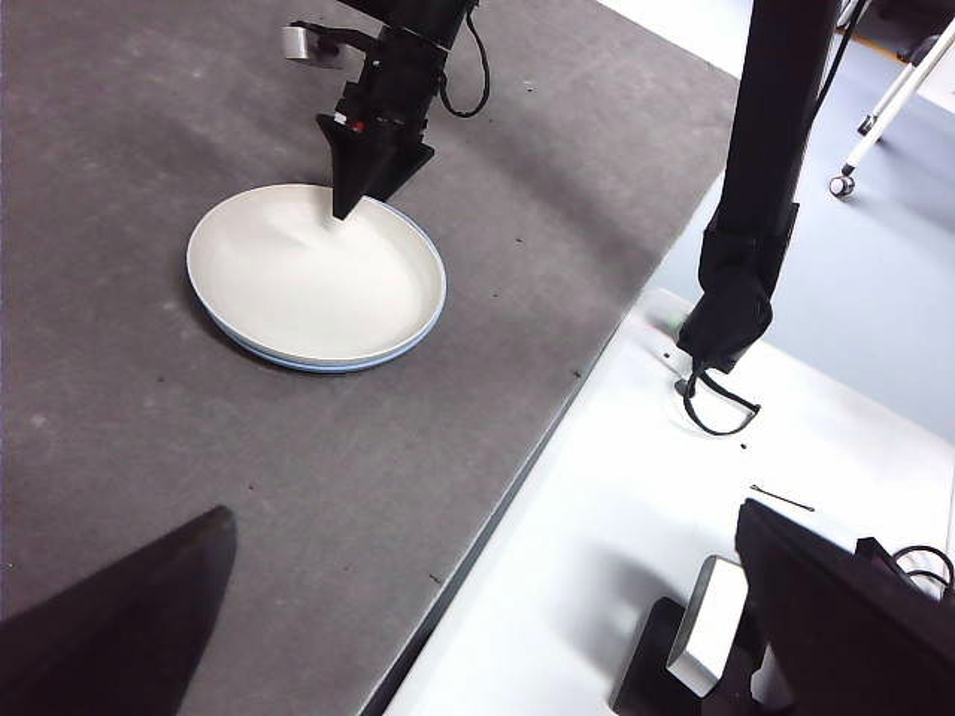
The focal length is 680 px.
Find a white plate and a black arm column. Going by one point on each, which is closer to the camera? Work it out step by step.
White plate: at (306, 285), depth ≈ 57.1 cm
Black arm column: at (754, 196), depth ≈ 50.3 cm
Depths: 50.3 < 57.1
Closer: black arm column
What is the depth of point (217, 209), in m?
0.56
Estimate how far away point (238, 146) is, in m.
0.66
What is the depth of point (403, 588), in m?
0.45
